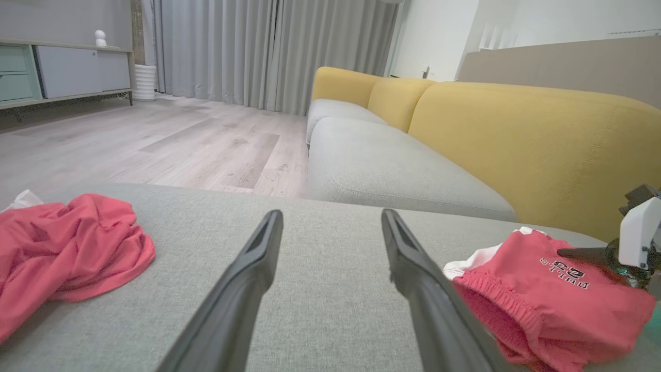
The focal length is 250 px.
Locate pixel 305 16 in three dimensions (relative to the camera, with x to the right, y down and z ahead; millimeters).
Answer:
(-318, -2288, 3145)

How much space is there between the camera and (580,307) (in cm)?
21.3

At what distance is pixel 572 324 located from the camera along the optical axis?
0.179m

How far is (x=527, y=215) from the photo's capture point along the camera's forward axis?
0.714 meters

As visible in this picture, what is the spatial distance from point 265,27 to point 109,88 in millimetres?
1964

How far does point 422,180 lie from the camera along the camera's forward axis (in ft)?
2.280

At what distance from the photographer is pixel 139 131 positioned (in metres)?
1.757

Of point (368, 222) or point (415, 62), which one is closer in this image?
point (368, 222)

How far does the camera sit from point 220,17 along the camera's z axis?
120.90 inches

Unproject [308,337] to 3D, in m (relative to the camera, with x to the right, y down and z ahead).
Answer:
(-0.018, 0.111, 0.197)

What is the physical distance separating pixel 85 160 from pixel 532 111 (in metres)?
1.918

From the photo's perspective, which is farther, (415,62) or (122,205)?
(415,62)

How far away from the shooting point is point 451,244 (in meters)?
0.355

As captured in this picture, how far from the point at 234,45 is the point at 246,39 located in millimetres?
183

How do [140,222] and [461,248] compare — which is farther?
[461,248]

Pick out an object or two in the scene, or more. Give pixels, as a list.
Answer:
- shorts (542,289)

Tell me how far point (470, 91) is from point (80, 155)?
1.957m

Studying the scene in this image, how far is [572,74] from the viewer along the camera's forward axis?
3.068ft
